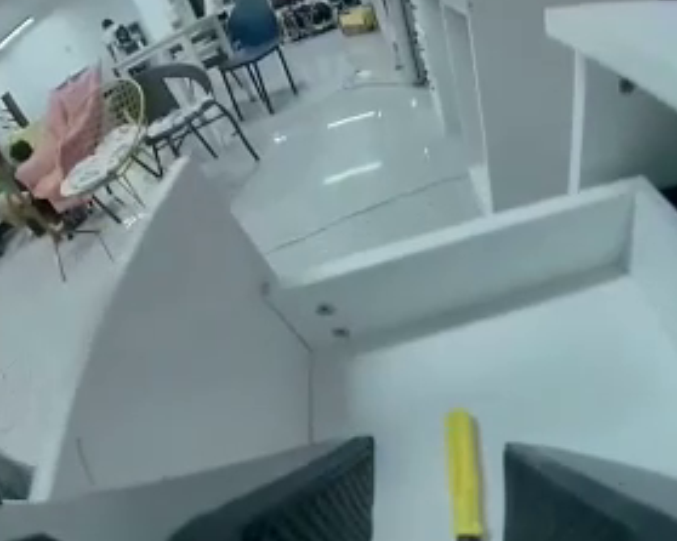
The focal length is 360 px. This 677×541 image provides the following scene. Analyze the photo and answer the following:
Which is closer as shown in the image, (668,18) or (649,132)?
(668,18)

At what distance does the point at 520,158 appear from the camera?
833 mm

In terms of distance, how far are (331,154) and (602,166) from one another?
167.5cm

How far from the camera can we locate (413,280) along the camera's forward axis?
0.258m

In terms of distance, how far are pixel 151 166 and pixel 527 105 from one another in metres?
2.212

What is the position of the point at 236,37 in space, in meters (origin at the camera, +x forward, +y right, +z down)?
(2.471, -0.810, -1.652)

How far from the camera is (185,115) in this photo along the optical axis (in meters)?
1.713

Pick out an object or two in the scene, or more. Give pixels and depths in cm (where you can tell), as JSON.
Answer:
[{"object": "open drawer", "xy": [622, 340], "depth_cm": 20.6}, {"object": "yellow-handled screwdriver", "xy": [464, 483]}]

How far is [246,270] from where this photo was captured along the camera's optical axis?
0.262 metres

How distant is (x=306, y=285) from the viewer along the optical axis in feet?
0.866

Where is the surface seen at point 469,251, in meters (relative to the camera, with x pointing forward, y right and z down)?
(0.238, 0.088, -0.013)

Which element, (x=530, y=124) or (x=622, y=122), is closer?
(x=622, y=122)

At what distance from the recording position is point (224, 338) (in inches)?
8.81

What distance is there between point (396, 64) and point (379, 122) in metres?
0.921

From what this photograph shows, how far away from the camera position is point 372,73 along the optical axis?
2.475 m

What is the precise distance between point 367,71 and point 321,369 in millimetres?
2736

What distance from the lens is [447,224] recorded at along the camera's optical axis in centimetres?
117.1

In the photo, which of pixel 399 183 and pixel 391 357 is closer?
pixel 391 357
